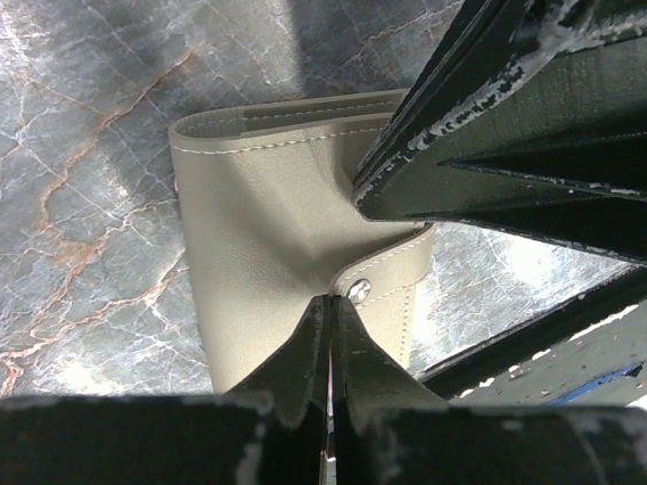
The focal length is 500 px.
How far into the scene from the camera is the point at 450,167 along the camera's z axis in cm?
11.0

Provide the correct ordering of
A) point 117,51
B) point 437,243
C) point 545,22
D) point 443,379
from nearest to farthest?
point 545,22 → point 117,51 → point 437,243 → point 443,379

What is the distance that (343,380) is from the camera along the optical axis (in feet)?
0.282

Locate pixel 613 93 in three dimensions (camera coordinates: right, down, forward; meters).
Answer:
(0.050, -0.026, 0.083)

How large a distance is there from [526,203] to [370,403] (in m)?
0.068

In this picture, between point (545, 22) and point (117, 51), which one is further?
point (117, 51)

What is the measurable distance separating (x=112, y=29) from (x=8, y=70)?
0.025 meters

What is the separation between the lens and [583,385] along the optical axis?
29.8 cm

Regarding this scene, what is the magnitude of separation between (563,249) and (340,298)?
0.125 meters

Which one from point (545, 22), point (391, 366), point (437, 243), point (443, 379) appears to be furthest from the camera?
point (443, 379)

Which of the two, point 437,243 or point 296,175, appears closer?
point 296,175

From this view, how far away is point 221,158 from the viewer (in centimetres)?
12.1

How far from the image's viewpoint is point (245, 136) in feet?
0.395

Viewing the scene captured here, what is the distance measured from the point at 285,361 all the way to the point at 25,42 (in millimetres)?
91

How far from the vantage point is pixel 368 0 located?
0.128 m

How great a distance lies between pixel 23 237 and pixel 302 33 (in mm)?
94

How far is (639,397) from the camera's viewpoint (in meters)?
0.330

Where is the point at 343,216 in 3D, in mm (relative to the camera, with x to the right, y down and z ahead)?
(6, -7, 145)

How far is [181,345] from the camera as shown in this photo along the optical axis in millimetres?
178

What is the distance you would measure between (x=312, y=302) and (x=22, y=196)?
8.2cm

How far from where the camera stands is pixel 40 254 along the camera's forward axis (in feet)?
0.464

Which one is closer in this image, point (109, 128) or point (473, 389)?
point (109, 128)

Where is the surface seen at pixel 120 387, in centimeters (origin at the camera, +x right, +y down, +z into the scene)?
(-7.4, 5.3, 18.1)
